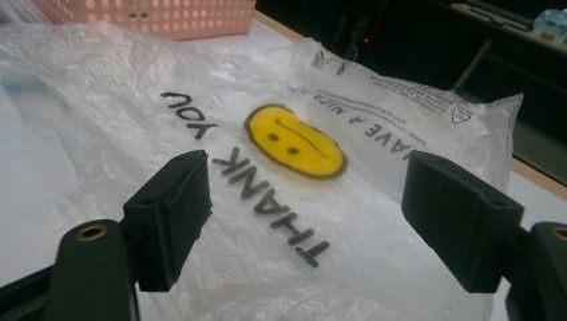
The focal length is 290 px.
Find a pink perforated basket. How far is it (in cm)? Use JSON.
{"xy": [174, 19], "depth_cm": 38.7}
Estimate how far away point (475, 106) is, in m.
0.266
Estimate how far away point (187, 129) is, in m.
0.277
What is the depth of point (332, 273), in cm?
20.1
